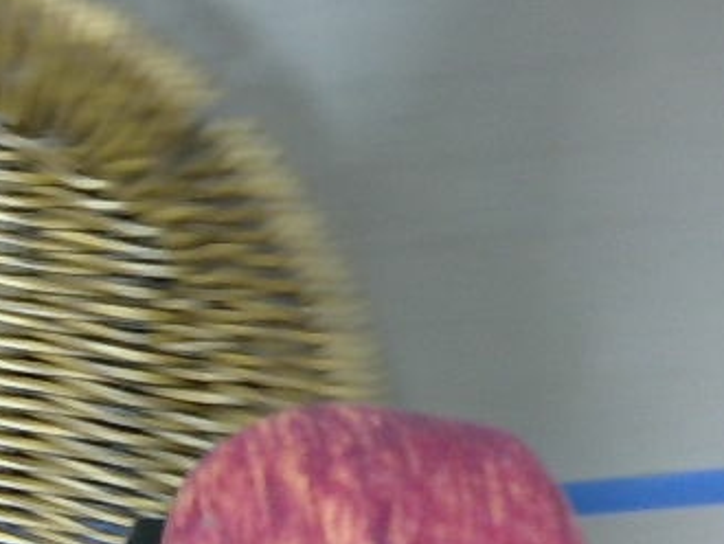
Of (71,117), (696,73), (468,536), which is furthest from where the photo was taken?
(696,73)

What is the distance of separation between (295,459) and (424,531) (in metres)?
0.02

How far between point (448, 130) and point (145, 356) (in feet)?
0.32

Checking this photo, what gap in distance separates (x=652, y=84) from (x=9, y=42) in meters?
0.15

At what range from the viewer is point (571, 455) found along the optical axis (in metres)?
0.28

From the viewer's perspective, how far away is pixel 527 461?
135 millimetres

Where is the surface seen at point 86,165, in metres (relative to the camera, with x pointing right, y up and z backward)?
(-0.067, 0.026, -0.244)

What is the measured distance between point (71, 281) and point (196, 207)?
4.4 cm

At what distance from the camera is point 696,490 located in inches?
11.38

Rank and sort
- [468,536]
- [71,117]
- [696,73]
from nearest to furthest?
1. [468,536]
2. [71,117]
3. [696,73]

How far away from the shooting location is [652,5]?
249mm

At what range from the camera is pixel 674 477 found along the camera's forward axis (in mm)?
288

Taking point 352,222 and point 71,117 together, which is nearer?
point 71,117

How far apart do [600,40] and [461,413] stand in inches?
4.01

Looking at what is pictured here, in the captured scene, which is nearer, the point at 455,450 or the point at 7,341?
the point at 455,450

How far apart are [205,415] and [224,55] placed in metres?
0.09

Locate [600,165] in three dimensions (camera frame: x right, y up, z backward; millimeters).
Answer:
(58, 26, -260)

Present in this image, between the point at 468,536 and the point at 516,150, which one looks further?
the point at 516,150

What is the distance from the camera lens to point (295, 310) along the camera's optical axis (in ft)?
0.78

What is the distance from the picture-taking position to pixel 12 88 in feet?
0.76

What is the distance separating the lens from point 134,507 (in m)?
0.28

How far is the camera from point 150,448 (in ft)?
0.89

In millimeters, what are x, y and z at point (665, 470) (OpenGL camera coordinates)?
(81, -53, -287)
